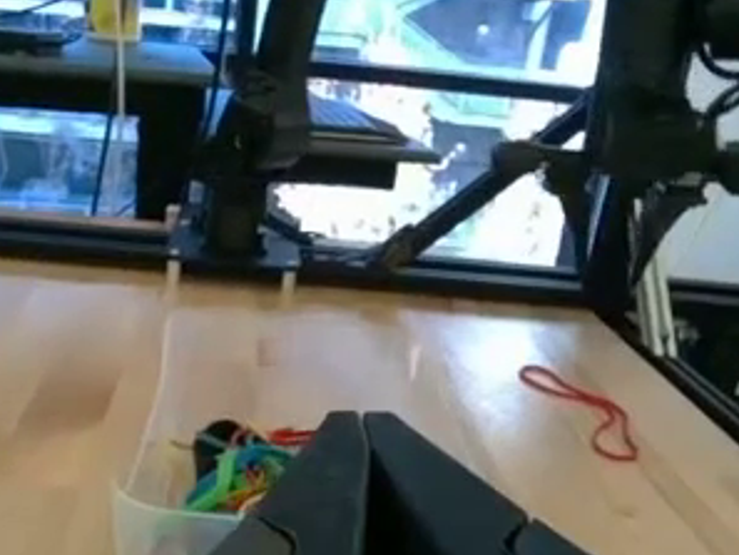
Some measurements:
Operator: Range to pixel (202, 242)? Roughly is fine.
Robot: 76 cm or so.
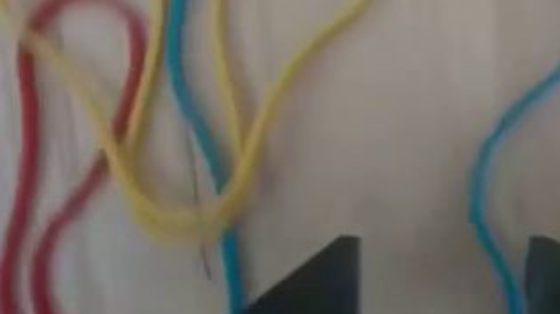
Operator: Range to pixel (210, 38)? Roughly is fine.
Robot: 13 cm or so.
